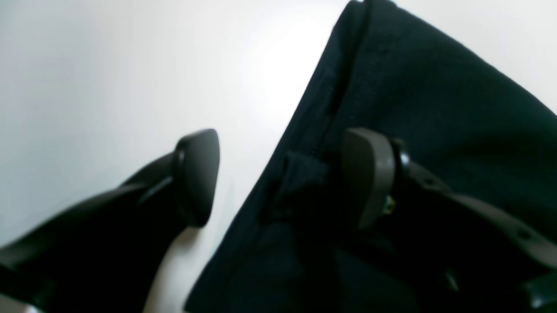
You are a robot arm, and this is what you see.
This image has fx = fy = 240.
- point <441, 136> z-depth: 13 cm.
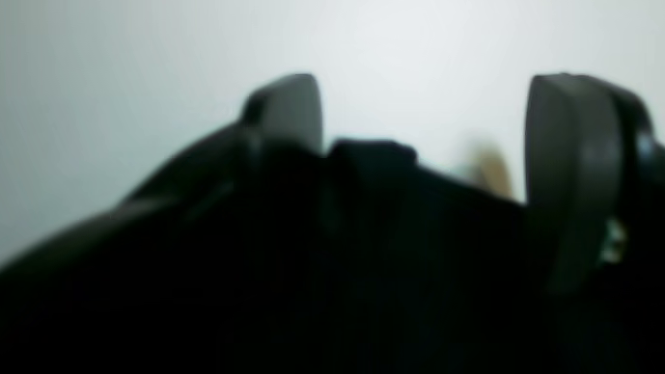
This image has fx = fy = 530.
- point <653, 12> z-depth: 14 cm.
